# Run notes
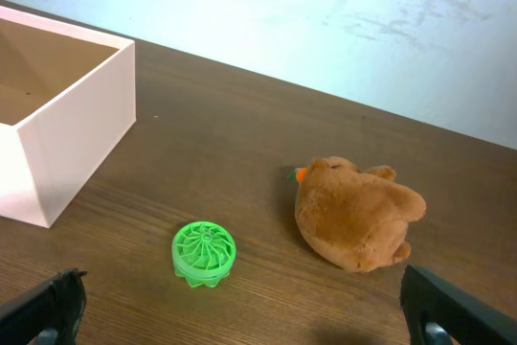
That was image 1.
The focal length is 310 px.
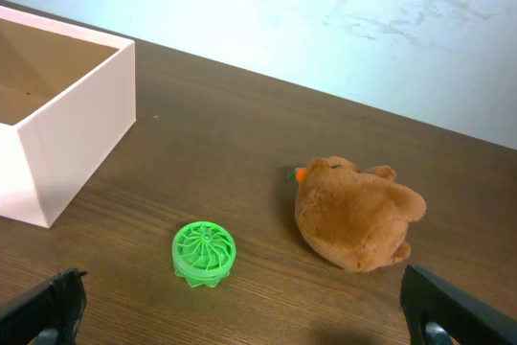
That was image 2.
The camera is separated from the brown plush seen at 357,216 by 250 millimeters.
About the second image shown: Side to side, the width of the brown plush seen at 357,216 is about 95 millimeters.
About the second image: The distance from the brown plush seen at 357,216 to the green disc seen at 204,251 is 126 millimeters.
